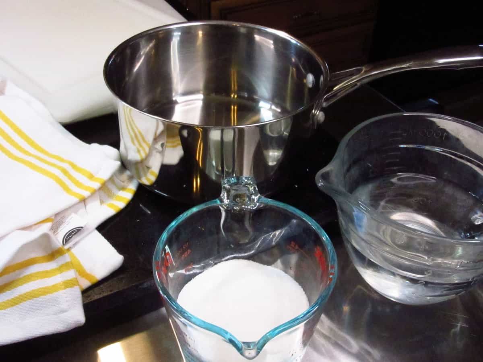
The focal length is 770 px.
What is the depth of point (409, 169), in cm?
66.7
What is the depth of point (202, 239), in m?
0.594
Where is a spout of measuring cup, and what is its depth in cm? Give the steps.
Position in the image: (331, 182)
Endpoints: (323, 167), (341, 200)
Size in the image = √((341 − 323)² + (200 − 167)²) = 38 px
Actual size ≈ 2.7 cm
Depth = focal length × actual size ÷ size in the image = 770 × 2.7 ÷ 38 = 54.7 cm
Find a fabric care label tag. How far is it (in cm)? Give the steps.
Position in the image: (67, 227)
Endpoints: (55, 236), (81, 217)
Size in the image = √((81 − 55)² + (236 − 217)²) = 32 px
Actual size ≈ 2.6 cm
Depth = focal length × actual size ÷ size in the image = 770 × 2.6 ÷ 32 = 62.6 cm
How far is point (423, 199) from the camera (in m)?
0.659
